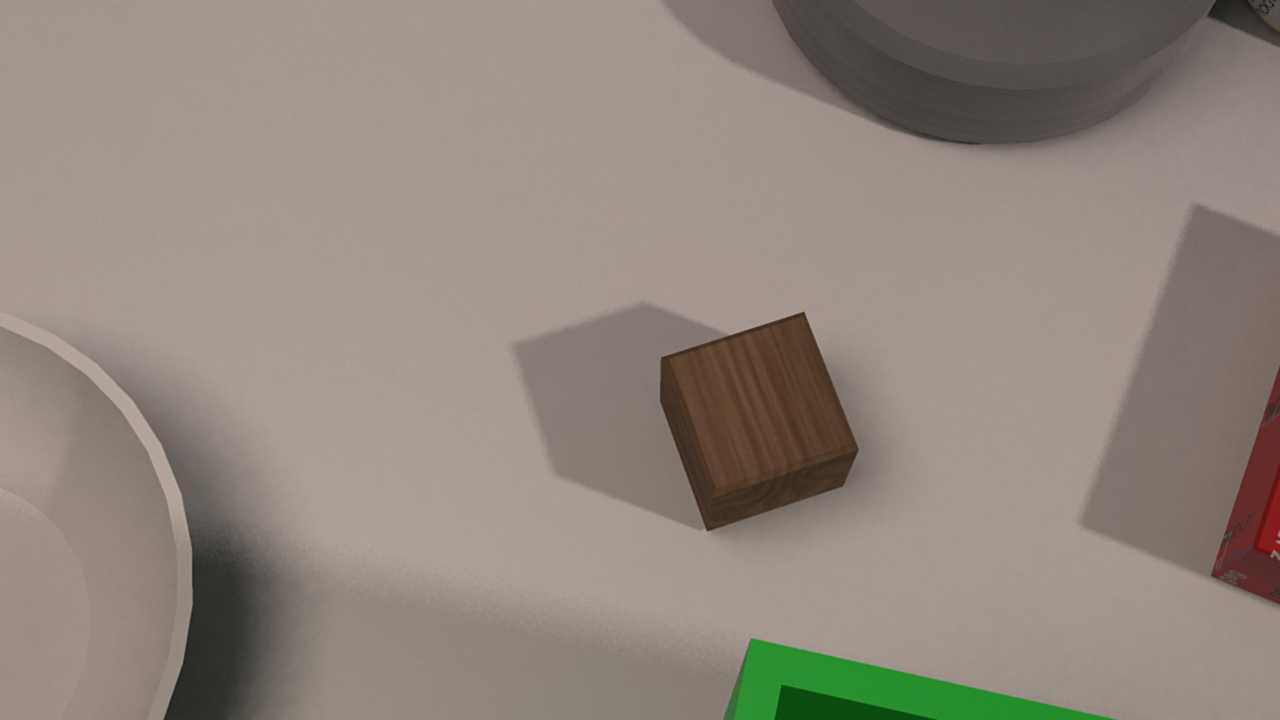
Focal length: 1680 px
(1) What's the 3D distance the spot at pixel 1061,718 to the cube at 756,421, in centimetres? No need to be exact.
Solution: 16
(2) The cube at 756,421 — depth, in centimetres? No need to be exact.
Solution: 35
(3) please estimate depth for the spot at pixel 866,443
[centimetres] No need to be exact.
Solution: 38
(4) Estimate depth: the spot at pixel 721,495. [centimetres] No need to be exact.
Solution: 34
